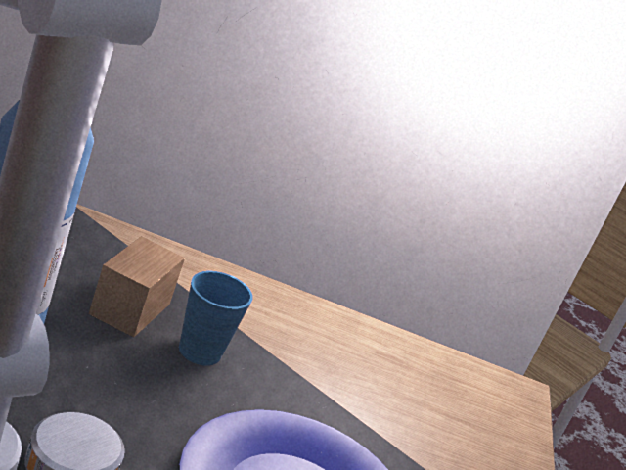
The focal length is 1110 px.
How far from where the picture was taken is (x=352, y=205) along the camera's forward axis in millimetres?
1580

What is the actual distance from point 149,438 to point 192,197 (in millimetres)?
575

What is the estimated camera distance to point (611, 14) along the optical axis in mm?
1410

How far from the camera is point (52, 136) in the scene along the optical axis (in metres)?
0.796

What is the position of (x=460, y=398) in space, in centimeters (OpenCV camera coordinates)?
(18.0, 19.9, 135.1)

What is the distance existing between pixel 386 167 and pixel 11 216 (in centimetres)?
79.3

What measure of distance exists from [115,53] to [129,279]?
45.2 centimetres

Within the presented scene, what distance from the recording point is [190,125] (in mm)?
1567

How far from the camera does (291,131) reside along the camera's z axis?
154.7 cm

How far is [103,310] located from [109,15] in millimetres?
546

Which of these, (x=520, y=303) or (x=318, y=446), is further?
(x=520, y=303)

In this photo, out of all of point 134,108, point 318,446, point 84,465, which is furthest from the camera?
point 134,108

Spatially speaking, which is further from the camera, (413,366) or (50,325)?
(413,366)

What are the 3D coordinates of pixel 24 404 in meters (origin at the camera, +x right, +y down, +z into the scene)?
(-0.278, 0.164, 1.081)

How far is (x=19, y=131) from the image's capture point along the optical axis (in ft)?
2.632

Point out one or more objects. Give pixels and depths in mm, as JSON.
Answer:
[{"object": "block", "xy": [136, 286], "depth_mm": 1207}, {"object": "cup", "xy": [210, 318], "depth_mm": 1192}]

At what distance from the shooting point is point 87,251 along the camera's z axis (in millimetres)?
1351

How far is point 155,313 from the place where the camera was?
49.99 inches
